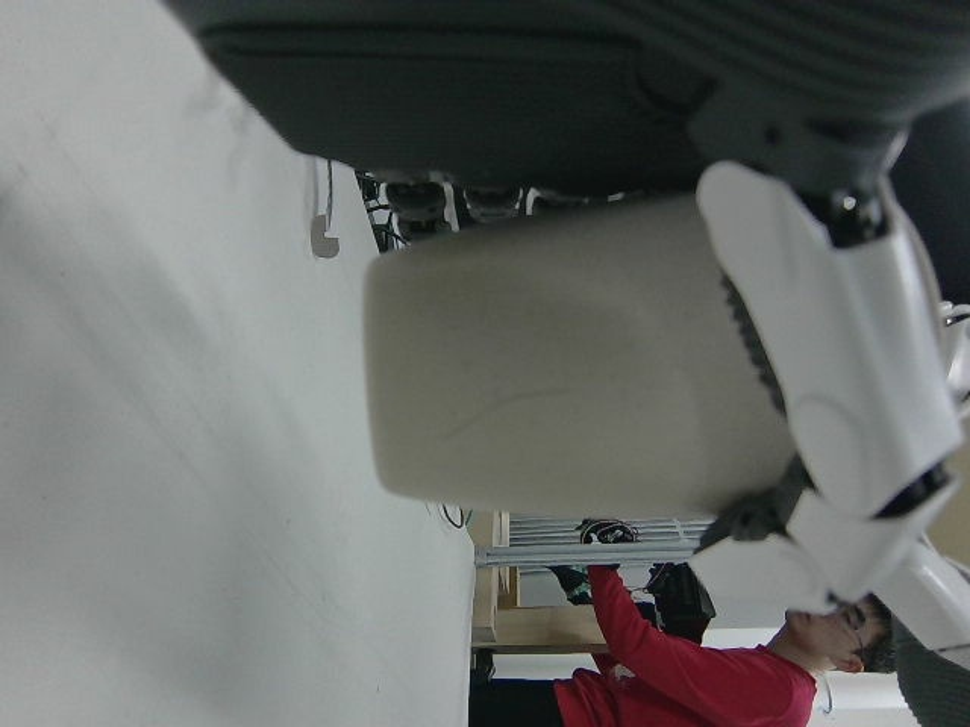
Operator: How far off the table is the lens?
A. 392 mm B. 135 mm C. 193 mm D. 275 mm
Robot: C
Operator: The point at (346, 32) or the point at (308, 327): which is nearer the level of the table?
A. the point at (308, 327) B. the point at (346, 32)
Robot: A
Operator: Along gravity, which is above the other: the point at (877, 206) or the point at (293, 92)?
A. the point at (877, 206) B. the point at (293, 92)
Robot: A
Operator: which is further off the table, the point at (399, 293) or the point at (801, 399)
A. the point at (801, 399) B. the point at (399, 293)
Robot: A
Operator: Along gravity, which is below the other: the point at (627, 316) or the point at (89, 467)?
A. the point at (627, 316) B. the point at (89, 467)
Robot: B
